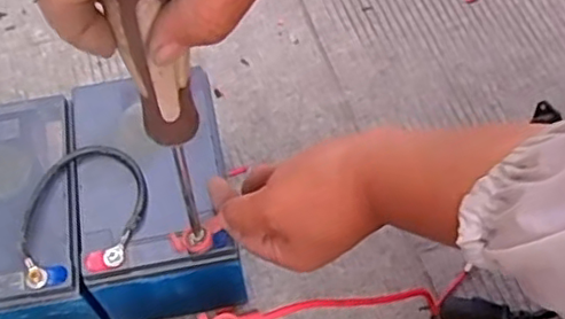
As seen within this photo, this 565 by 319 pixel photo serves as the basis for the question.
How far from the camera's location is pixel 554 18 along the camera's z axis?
2.109ft

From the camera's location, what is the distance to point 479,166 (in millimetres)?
305

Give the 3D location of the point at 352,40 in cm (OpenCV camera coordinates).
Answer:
(6.3, -10.6, 63.5)

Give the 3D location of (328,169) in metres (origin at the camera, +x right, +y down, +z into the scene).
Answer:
(0.024, 0.006, 0.365)

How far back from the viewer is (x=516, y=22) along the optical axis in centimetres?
64.3

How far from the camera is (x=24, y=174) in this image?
464 millimetres

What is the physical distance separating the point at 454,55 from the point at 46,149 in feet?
1.182

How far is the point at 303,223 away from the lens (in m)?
0.372

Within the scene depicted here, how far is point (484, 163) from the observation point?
30.4 centimetres

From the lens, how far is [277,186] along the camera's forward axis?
37.6 cm

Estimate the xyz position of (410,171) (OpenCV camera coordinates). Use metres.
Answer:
(0.061, 0.006, 0.331)

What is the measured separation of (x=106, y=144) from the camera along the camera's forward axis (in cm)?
47.0

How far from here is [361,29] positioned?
640 mm
